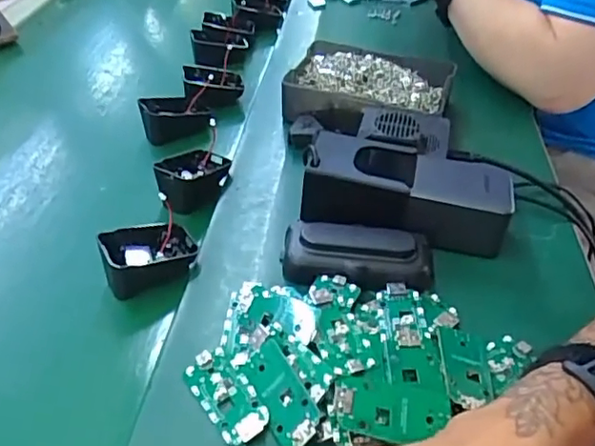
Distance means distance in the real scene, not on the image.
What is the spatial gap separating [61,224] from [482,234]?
14.34 inches

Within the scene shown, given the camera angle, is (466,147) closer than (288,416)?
No

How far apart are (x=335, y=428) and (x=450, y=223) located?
18.5 cm

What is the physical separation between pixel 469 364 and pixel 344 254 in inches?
4.27

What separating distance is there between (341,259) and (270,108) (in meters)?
0.270

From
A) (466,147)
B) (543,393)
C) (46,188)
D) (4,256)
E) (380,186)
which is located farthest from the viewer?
(466,147)

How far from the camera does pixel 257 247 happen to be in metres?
0.458

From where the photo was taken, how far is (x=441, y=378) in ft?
1.160

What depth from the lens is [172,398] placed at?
366mm

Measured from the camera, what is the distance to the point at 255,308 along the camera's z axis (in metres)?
0.398

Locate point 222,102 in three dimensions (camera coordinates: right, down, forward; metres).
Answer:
(-0.084, -0.135, 0.631)

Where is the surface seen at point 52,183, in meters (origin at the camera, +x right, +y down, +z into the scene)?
(-0.231, -0.038, 0.538)

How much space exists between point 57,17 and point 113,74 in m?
0.380

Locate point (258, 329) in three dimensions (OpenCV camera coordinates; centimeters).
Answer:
(-2.5, 6.8, 38.5)

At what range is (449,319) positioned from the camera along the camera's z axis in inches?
15.84

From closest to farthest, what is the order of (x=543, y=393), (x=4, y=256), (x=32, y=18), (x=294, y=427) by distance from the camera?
1. (x=543, y=393)
2. (x=294, y=427)
3. (x=4, y=256)
4. (x=32, y=18)

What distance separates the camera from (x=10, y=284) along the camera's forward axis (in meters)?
0.473

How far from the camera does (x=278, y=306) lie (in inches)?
15.26

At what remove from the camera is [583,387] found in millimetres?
288

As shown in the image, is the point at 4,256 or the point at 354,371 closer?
the point at 354,371

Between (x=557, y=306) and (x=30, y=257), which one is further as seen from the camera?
(x=30, y=257)

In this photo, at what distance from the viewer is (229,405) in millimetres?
355

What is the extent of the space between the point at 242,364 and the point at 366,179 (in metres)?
0.161
